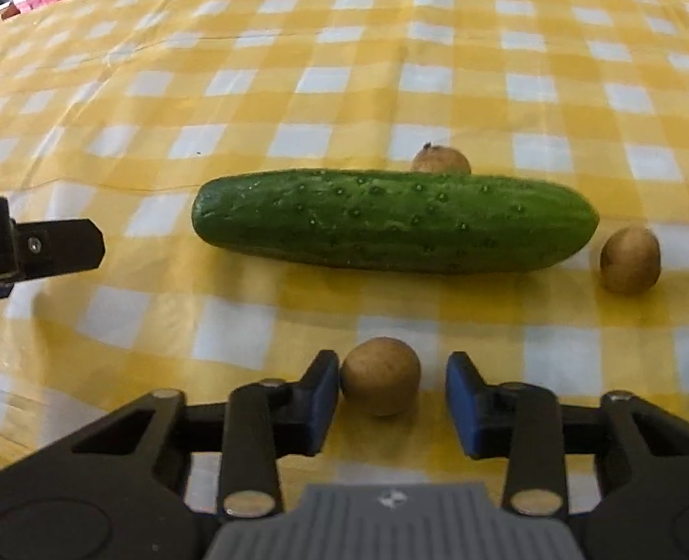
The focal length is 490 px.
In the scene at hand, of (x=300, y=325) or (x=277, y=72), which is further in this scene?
(x=277, y=72)

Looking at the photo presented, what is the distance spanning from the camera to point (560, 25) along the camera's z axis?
0.293m

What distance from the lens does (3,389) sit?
188mm

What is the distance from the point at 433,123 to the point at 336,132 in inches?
2.01

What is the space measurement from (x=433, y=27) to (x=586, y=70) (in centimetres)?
10.9

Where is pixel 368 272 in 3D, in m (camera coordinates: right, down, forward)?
(0.010, -0.003, 0.199)

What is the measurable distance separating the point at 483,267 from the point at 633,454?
0.397ft

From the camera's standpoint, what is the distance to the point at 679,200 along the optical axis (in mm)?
198

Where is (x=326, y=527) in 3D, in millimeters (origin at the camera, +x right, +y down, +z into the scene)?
(-3, 30, 54)

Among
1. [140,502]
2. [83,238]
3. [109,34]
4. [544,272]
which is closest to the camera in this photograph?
[140,502]

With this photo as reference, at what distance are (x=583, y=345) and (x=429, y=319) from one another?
0.198ft

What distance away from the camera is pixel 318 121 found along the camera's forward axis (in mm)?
257

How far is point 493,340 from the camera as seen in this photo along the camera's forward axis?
0.577 feet

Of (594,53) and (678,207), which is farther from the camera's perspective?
(594,53)

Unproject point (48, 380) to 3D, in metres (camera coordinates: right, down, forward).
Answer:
(-0.132, 0.046, 0.186)

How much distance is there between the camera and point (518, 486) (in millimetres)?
61

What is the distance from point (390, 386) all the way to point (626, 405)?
68 mm

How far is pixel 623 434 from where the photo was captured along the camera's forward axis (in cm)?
7.0

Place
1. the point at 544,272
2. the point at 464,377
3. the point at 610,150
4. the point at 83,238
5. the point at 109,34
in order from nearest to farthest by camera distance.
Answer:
1. the point at 464,377
2. the point at 83,238
3. the point at 544,272
4. the point at 610,150
5. the point at 109,34

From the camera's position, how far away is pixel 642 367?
0.522ft

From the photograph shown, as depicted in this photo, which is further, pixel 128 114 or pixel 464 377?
pixel 128 114

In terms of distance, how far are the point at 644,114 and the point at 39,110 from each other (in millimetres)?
428

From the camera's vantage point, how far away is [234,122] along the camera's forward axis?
0.266m
